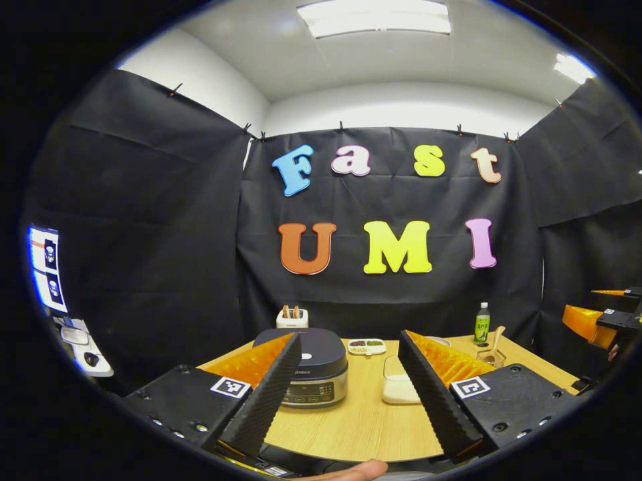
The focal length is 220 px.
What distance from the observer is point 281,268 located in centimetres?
109.4

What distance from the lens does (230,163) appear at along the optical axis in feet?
3.66

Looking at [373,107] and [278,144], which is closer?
[278,144]

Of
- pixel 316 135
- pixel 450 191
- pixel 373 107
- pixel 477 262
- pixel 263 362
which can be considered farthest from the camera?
pixel 373 107

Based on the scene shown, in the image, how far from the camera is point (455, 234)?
910 millimetres

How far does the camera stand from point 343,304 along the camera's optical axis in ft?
3.24

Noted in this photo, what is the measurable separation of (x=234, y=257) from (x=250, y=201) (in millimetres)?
372

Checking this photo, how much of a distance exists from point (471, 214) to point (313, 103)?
172.0 cm

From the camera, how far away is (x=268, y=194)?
120.9 cm

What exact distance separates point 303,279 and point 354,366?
1.838ft

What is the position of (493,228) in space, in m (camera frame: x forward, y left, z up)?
(0.820, -0.865, 0.076)

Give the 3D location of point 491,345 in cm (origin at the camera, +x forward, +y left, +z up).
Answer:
(53.3, -63.6, -47.3)

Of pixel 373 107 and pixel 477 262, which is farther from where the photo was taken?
pixel 373 107

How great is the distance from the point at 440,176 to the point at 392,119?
0.85 m

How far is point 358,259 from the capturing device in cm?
101.4

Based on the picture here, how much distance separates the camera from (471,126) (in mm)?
998

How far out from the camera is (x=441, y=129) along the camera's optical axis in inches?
40.26

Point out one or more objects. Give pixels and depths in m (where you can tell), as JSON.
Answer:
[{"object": "small divided dish", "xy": [366, 346], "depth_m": 0.757}, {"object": "white box", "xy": [292, 316]}, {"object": "wooden tabletop", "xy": [366, 421]}, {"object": "rice cooker", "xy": [311, 367], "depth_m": 0.335}]
